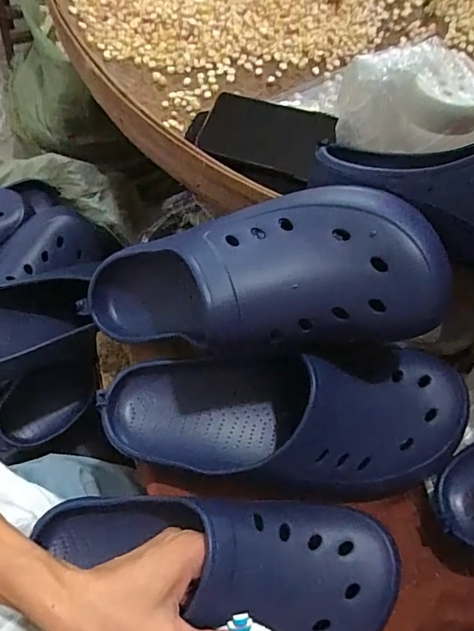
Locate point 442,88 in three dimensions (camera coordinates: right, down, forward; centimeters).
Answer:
(16.7, -18.4, 37.4)

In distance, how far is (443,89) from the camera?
1.226 feet

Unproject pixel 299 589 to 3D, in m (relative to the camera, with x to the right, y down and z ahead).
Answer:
(0.040, 0.178, 0.300)

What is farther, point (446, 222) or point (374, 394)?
point (374, 394)

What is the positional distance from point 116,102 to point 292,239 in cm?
25.8

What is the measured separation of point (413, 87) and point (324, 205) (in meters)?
0.15

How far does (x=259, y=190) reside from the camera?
394mm

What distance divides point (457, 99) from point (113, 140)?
0.91 metres

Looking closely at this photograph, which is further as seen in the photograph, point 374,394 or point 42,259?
point 42,259

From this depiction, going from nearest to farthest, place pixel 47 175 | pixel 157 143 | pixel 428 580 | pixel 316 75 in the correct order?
pixel 428 580 < pixel 157 143 < pixel 316 75 < pixel 47 175

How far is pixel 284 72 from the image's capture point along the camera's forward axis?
0.57 meters

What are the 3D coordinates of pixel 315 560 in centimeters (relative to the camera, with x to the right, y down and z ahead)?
(5.3, 16.4, 30.8)

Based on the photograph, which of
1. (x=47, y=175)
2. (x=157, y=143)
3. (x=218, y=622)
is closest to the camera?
(x=218, y=622)

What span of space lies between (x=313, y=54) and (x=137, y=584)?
1.960ft

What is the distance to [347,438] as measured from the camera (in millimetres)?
347

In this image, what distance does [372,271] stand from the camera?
302 millimetres

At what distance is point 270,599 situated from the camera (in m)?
0.29

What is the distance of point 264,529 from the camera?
0.31m

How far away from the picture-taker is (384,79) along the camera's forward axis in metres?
0.37

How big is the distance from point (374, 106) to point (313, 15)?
31.0 cm

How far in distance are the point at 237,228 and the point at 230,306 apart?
0.06m

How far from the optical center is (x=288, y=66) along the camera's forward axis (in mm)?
576

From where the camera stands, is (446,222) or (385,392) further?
(385,392)
